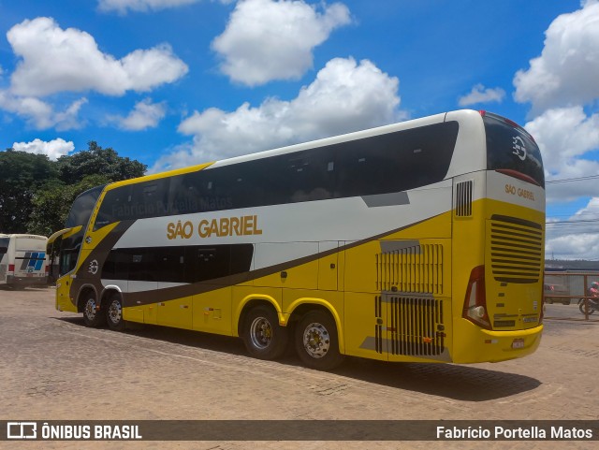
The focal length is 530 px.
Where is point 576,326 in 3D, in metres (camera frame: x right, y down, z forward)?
(8.78, 3.21, 16.89)

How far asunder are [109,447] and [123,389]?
2268 mm

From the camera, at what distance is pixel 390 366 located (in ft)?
32.4

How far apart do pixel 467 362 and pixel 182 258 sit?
6.86m

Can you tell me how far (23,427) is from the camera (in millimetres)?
5539

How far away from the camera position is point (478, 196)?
23.4 feet

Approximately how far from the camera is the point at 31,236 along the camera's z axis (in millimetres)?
28469

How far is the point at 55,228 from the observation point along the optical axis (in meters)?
33.1

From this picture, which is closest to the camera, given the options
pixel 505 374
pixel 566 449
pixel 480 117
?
pixel 566 449

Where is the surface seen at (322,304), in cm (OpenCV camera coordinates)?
(38, 132, 885)

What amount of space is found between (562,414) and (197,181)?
318 inches

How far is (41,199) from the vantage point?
107 ft

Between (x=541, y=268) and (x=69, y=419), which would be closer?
(x=69, y=419)

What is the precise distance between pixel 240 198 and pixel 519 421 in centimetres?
642

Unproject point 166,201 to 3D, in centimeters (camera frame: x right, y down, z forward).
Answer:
(-310, -54, 1234)

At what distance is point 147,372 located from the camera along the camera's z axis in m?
8.42

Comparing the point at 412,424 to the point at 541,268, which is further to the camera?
the point at 541,268

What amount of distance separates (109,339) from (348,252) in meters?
6.80

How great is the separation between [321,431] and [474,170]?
395 cm

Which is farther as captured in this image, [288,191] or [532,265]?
[288,191]

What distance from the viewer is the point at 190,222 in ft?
38.2

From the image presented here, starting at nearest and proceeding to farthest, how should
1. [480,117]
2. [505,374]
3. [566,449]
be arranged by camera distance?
[566,449]
[480,117]
[505,374]

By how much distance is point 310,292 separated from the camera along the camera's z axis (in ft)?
29.8
